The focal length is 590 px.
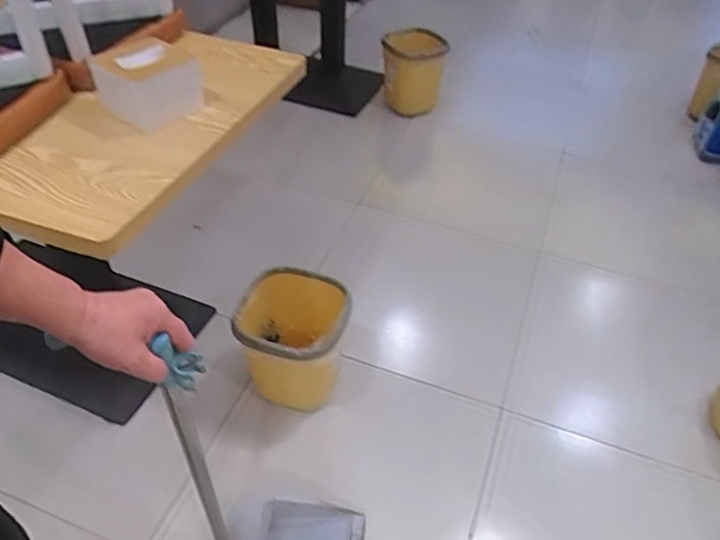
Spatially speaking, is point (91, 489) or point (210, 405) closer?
point (91, 489)

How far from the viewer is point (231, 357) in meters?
1.42

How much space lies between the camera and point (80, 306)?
1.616 feet

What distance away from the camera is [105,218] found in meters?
0.74

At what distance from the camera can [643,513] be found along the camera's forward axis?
120.4 cm

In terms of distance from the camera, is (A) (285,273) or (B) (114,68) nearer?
(B) (114,68)

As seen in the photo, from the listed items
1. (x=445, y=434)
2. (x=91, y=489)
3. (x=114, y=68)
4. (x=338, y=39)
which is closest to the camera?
(x=114, y=68)

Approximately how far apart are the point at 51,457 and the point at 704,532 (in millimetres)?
1349

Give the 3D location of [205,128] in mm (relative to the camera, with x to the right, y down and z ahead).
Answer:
(-245, -225, 930)

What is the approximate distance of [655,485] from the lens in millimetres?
1234

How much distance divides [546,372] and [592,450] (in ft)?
2.53

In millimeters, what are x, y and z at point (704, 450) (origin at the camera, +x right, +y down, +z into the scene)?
(767, 403, 1305)

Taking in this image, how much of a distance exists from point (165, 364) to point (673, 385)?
1826 millimetres

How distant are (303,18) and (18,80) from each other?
1962 mm

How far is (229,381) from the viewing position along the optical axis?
1.40 metres

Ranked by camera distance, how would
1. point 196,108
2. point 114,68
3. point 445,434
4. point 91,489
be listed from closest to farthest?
1. point 114,68
2. point 196,108
3. point 91,489
4. point 445,434

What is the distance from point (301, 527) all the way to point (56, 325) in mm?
844

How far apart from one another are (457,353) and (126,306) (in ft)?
5.63

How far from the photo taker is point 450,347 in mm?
2117

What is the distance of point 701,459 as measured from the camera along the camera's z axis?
4.287 feet

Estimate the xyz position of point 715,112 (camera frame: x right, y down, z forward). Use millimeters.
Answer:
(1190, -526, 1958)

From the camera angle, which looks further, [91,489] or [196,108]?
[91,489]

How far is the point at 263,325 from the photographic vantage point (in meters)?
1.42
